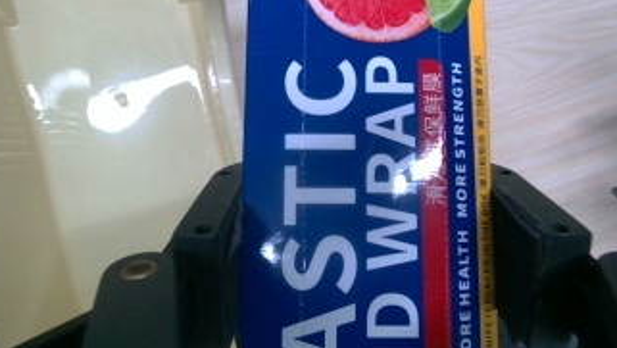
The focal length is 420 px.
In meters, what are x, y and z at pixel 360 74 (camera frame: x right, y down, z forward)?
(0.011, -0.021, 0.088)

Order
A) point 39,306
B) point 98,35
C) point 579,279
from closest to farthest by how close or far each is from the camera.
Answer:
point 579,279, point 39,306, point 98,35

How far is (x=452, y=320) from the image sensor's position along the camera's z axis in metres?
0.082

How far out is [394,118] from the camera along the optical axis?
3.43 inches

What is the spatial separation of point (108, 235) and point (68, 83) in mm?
124

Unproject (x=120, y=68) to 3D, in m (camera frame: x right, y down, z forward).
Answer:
(-0.151, -0.085, 0.337)

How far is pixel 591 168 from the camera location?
444 mm

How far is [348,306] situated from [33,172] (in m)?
0.318

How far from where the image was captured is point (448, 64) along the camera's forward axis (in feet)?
0.292

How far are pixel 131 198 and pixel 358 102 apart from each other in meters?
0.302

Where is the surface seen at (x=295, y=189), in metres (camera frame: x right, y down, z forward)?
(-0.003, 0.003, 0.085)

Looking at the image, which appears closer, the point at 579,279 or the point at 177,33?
the point at 579,279

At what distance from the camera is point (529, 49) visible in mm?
419

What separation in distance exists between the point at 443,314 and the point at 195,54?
32.0cm

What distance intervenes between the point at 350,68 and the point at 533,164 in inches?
16.12

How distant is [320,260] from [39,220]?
0.298 meters

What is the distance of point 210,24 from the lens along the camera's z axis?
21.0 centimetres

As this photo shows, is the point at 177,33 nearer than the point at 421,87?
No

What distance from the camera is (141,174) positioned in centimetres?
34.5

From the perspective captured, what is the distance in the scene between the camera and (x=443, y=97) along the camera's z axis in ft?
0.289

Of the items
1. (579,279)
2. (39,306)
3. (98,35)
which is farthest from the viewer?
(98,35)

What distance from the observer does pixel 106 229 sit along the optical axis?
341 millimetres

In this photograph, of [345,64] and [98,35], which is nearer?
[345,64]
